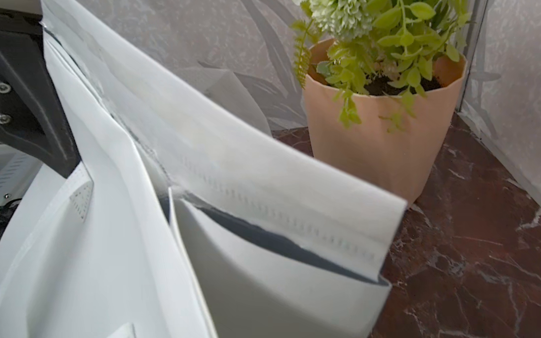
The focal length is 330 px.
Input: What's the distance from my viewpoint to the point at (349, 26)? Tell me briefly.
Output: From the viewpoint of this photo, the point at (349, 26) is 26.0 centimeters away.
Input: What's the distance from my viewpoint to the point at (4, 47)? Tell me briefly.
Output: From the viewpoint of this photo, the point at (4, 47) is 20.9 centimeters away.
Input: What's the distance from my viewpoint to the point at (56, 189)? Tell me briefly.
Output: From the viewpoint of this photo, the point at (56, 189) is 21.2 centimeters away.
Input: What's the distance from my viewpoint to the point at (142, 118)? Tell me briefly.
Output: From the viewpoint of this photo, the point at (142, 118) is 13.7 centimeters away.
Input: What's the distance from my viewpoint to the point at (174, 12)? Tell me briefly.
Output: From the viewpoint of this photo, the point at (174, 12) is 61.9 centimeters away.
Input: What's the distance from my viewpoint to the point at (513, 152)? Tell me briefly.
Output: From the viewpoint of this photo, the point at (513, 152) is 51.6 centimeters away.
